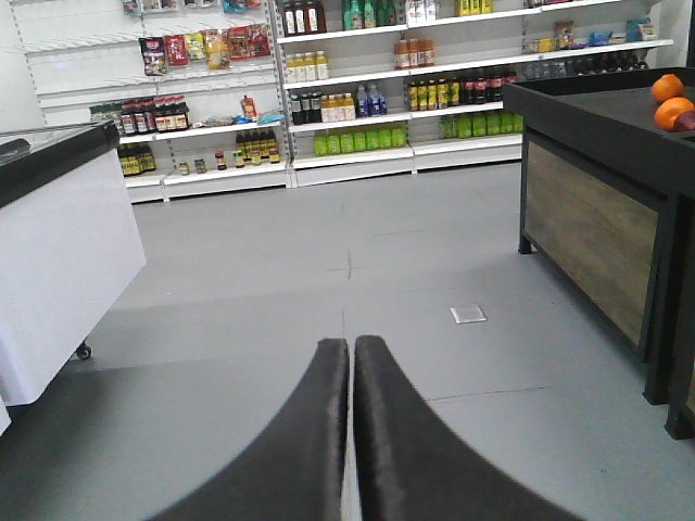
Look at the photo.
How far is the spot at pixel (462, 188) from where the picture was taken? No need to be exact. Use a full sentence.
The z-distance from the camera to the spot at pixel (462, 188) is 3.4 metres.

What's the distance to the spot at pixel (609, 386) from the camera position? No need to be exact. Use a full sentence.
Relative to the camera, the spot at pixel (609, 386) sits at a depth of 1.5 metres.

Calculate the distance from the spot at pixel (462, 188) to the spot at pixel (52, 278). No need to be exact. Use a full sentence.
Taking depth into account, the spot at pixel (462, 188) and the spot at pixel (52, 278) are 2.6 metres apart.

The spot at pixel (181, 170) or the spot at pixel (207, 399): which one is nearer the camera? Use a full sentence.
Between the spot at pixel (181, 170) and the spot at pixel (207, 399), the one that comes first in depth is the spot at pixel (207, 399).

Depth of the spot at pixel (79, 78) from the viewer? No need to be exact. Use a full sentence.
The image puts the spot at pixel (79, 78) at a depth of 4.0 metres.

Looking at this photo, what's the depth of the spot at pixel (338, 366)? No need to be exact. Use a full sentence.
The camera is separated from the spot at pixel (338, 366) by 0.1 metres.

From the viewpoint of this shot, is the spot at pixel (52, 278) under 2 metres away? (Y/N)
Y.

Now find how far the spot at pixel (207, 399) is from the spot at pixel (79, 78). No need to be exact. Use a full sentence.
Going straight from the spot at pixel (79, 78) to the spot at pixel (207, 399) covers 3.2 metres.

